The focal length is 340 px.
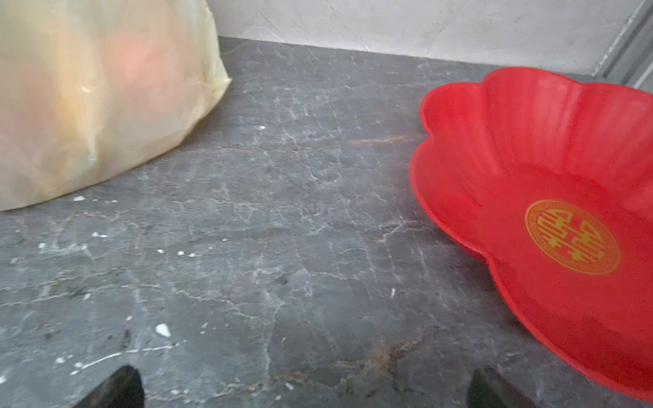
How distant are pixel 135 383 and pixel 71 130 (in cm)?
18.5

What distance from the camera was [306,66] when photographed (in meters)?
0.38

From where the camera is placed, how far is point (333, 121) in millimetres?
317

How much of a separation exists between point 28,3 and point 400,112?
28.6 cm

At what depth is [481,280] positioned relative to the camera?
0.734 ft

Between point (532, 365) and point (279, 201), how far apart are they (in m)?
0.18

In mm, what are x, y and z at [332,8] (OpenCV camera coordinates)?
(6, -227, 405)

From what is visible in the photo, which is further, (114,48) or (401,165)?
(401,165)

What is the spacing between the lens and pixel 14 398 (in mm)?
158

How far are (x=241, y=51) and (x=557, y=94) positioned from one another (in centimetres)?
32.3

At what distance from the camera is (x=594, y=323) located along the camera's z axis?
8.32 inches

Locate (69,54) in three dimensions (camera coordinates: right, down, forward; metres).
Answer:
(-0.151, -0.083, 0.185)

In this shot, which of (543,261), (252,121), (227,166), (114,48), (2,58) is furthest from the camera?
(252,121)

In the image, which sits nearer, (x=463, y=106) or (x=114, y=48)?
(x=114, y=48)

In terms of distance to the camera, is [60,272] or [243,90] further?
[243,90]

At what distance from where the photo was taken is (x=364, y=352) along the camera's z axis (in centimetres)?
18.8

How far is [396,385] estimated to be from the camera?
0.18 metres

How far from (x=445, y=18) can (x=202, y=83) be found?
0.31 metres

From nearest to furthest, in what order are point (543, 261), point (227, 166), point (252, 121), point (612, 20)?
point (543, 261)
point (227, 166)
point (252, 121)
point (612, 20)

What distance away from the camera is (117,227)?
223 millimetres

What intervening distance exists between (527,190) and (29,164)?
13.95 inches

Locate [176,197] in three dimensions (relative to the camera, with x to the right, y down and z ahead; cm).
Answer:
(-11.2, -0.5, 24.4)

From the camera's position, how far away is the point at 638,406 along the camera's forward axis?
18.6 centimetres
